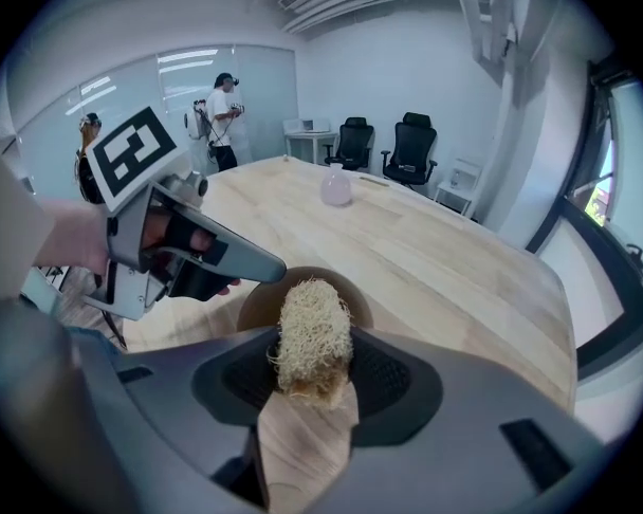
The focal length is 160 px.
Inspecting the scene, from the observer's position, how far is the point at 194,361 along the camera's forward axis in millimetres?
45

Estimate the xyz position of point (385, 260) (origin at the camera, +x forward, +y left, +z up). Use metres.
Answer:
(0.242, -0.101, -0.006)

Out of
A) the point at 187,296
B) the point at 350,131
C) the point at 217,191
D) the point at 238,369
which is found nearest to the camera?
the point at 238,369

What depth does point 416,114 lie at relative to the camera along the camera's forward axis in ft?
4.390

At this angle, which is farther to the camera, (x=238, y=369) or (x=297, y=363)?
(x=297, y=363)

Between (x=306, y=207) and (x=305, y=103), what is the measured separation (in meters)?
3.348

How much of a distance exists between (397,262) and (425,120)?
7.353 feet

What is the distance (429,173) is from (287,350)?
2178 millimetres

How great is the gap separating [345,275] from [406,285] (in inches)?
3.47

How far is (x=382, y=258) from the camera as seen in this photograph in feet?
0.806

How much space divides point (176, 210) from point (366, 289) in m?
0.213

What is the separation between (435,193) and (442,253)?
2.130m

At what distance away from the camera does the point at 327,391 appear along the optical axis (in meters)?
0.082

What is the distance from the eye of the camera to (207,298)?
144mm

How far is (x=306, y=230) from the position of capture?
0.303m

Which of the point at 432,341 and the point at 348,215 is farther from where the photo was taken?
the point at 348,215

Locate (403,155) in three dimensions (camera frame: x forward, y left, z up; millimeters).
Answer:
(1655, -1034, 1249)

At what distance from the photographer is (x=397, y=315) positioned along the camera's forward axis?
0.585ft

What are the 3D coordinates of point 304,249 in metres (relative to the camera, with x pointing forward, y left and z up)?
(0.263, 0.029, 0.013)

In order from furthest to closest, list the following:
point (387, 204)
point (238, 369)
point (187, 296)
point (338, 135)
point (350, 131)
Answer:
1. point (338, 135)
2. point (350, 131)
3. point (387, 204)
4. point (187, 296)
5. point (238, 369)

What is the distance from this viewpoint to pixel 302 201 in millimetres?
394

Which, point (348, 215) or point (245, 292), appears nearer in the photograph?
point (245, 292)

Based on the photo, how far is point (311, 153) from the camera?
2.670 metres
